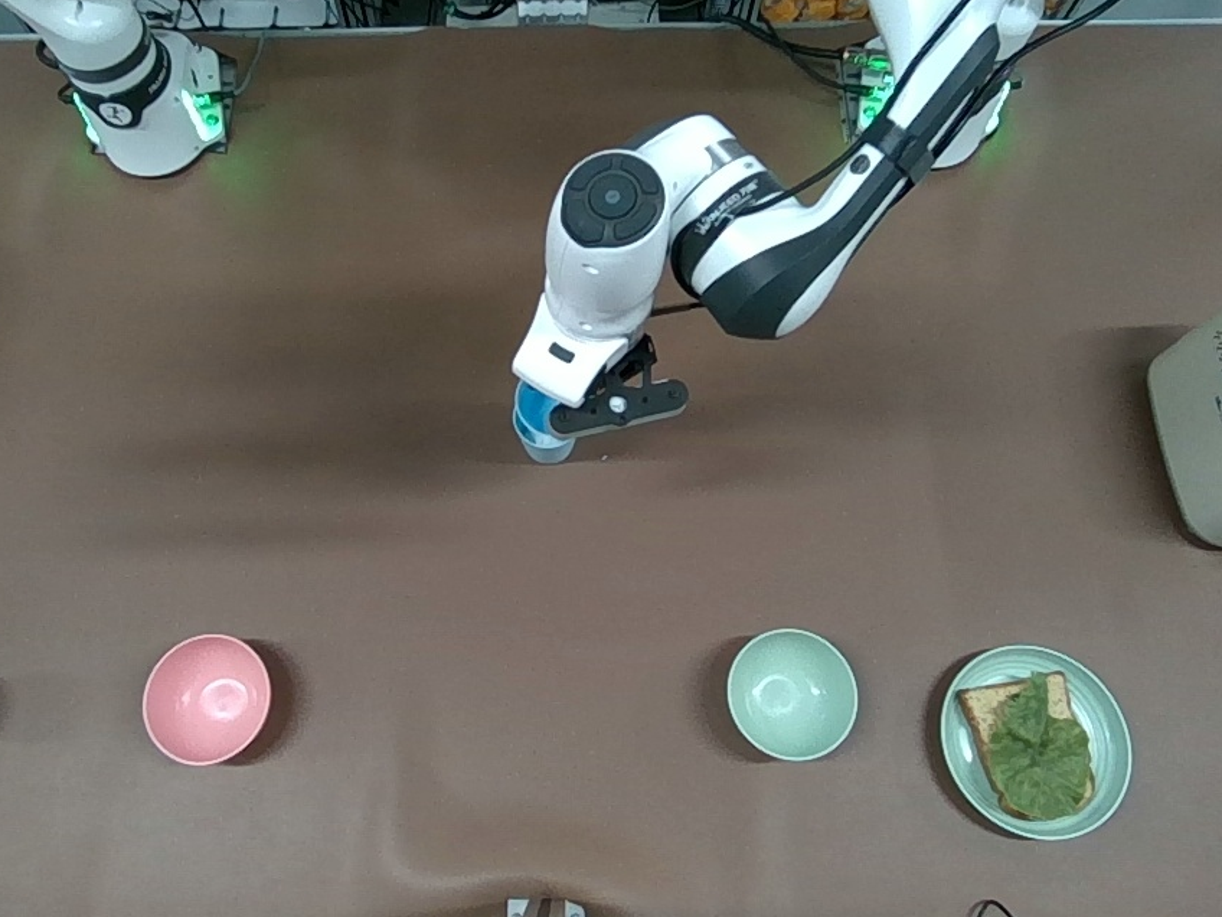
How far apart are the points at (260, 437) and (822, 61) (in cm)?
91.9
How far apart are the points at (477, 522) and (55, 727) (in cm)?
51.1
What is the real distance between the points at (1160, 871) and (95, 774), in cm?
110.6
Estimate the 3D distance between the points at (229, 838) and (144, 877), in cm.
9.0
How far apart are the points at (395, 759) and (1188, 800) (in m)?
0.82
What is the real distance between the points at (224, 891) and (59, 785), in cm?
21.5
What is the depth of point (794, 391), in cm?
115.3
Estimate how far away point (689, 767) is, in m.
1.00
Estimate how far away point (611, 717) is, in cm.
102.5
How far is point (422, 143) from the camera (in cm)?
127.5
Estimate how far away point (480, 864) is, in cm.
96.0
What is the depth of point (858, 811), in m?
0.98
